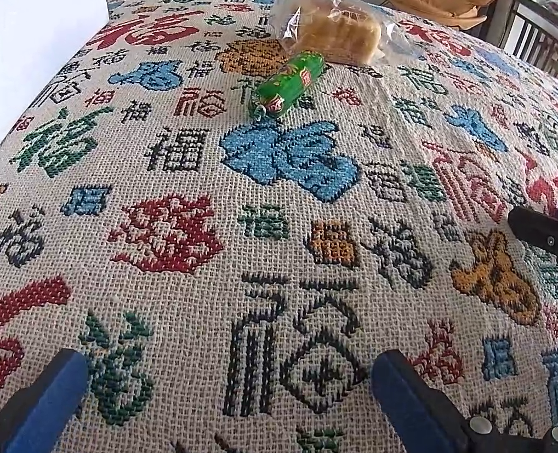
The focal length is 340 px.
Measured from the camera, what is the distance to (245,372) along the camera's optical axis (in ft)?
0.34

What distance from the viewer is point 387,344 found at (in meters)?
0.12

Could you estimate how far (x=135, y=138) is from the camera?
0.561 feet

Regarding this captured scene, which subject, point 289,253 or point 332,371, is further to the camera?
point 289,253

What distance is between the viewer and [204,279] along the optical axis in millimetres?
124

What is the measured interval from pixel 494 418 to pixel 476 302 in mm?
52

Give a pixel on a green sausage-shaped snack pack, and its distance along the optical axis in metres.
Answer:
(286, 85), 0.187 metres

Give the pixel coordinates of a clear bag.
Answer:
(336, 27)

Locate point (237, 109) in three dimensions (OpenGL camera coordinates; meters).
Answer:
(-0.024, 0.073, -0.199)

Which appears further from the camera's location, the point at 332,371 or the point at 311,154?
the point at 311,154

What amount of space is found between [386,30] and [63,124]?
257 millimetres

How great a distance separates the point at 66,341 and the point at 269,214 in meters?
0.10

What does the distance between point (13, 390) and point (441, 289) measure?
0.18 metres

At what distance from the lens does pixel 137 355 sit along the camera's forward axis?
0.336 ft

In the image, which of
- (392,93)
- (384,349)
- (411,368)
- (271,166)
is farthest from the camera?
(392,93)

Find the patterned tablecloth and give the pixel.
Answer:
[278,235]

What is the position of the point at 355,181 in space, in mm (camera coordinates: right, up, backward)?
(39, 23, -169)

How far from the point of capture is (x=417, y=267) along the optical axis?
14.0 centimetres

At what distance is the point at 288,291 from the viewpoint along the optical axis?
125 mm

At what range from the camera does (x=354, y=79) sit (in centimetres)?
24.5
